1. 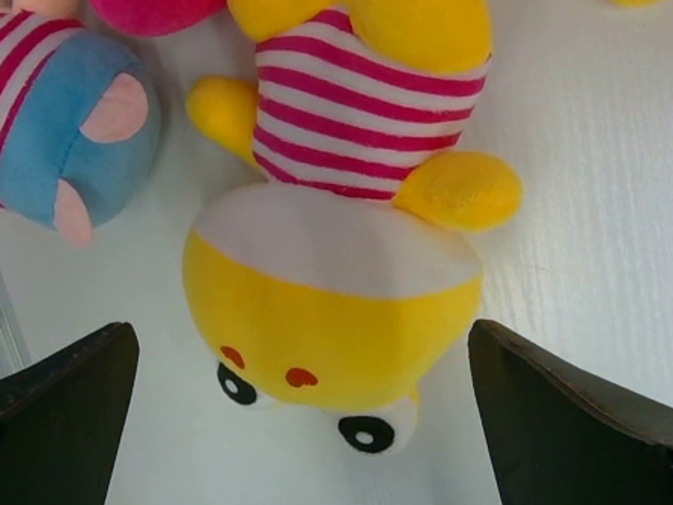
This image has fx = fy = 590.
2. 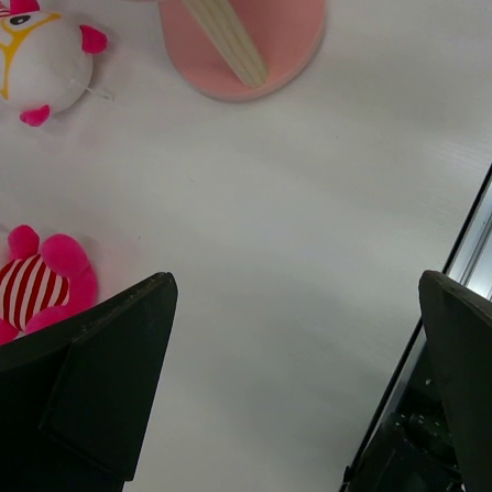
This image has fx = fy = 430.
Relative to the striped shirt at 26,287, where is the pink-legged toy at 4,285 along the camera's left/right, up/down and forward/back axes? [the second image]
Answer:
0.022 m left; 0.002 m up; 0.000 m back
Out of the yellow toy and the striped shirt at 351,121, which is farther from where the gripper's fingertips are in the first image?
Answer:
The striped shirt
